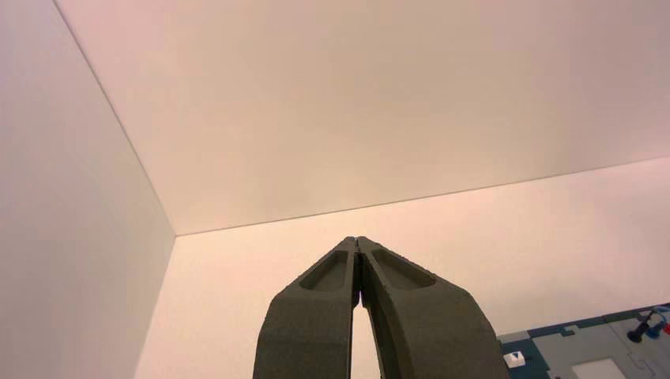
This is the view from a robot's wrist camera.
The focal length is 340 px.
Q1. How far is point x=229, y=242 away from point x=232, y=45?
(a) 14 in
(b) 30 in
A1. a

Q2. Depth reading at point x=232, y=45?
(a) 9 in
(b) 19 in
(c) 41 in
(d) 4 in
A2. b

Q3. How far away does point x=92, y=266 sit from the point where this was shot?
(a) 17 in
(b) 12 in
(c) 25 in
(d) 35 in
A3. a

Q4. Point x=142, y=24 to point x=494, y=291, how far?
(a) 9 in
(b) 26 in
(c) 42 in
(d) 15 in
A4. b

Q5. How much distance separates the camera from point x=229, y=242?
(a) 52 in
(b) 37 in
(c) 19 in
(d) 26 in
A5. d

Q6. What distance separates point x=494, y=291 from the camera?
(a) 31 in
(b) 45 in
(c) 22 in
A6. c

